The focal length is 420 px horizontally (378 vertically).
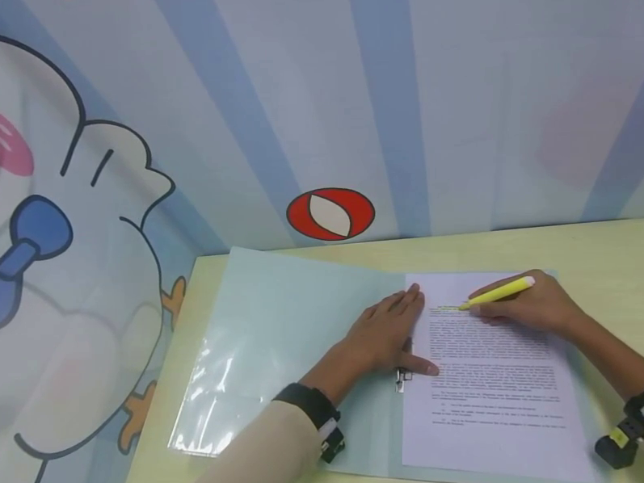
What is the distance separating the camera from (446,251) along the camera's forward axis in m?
0.69

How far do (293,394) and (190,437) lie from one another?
15.7 centimetres

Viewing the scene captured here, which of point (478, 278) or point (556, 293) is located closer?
point (556, 293)

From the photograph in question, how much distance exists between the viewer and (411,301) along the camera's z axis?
61.3cm

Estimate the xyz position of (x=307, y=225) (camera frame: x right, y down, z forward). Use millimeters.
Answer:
(-24, -29, 695)

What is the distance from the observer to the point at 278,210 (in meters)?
0.66

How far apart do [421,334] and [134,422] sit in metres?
0.43

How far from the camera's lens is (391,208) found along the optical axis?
2.135ft

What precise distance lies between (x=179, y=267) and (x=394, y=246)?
37.6 centimetres

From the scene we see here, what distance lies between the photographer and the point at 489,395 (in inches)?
20.67

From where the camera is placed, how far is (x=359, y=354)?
0.49m

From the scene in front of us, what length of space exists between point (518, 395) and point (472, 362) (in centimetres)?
6.8

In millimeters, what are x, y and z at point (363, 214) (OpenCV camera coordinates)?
(68, -49, 675)

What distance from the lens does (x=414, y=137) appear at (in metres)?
0.52

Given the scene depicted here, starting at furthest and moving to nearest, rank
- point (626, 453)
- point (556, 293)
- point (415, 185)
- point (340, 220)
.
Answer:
point (340, 220) > point (415, 185) > point (556, 293) > point (626, 453)

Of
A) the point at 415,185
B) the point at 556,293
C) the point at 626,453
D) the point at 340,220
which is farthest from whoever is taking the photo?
the point at 340,220

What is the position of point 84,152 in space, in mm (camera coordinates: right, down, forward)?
(-307, -127, 553)

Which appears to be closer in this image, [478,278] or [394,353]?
[394,353]

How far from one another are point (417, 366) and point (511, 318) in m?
0.14

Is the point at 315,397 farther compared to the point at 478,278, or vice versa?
the point at 478,278

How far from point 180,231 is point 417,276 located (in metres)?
0.41

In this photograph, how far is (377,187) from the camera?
612mm

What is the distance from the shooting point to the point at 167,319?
26.78 inches
